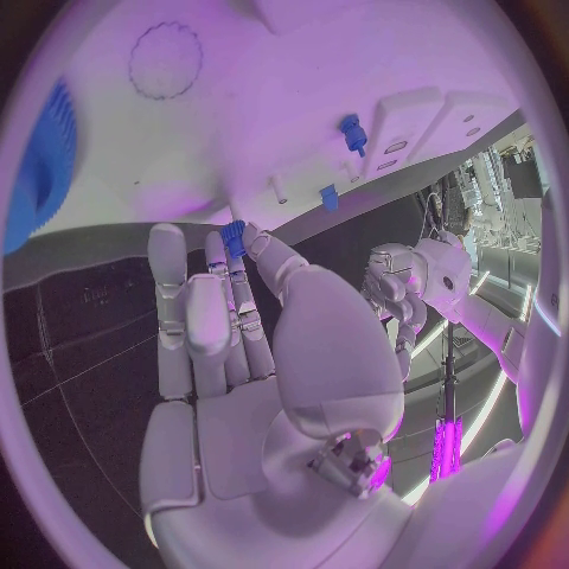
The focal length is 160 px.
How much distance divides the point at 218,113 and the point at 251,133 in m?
0.023

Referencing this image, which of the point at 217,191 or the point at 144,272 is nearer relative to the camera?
the point at 217,191

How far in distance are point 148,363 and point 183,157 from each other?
0.642 m

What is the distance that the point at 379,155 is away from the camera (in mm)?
116

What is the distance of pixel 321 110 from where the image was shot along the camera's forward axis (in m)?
0.067

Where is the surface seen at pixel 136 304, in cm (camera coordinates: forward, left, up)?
(43.2, 50.4, -5.7)

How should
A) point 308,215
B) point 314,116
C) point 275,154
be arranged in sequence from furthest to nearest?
point 308,215
point 275,154
point 314,116

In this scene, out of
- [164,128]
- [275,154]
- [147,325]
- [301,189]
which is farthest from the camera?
[147,325]

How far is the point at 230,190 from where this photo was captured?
0.380ft

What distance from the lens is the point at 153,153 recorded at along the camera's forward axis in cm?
5.0

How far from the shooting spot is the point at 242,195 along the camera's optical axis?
13.1 cm

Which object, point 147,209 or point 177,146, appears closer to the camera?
point 177,146

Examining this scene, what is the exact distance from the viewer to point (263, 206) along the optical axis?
0.178 m

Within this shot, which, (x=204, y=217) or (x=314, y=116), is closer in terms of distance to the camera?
(x=314, y=116)

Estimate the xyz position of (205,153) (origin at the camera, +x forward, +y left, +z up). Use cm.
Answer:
(6.9, 3.9, 5.6)

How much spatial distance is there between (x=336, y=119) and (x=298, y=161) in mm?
43

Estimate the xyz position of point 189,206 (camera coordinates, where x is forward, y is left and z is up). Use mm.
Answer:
(108, 70, 48)

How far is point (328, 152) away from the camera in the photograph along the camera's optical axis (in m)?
0.111

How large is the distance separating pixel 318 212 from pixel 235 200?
21.7 centimetres

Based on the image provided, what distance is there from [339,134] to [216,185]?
0.094 meters

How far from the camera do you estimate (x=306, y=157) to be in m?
0.110

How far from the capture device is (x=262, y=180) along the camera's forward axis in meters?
0.122

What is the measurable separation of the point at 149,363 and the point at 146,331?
9.7 centimetres
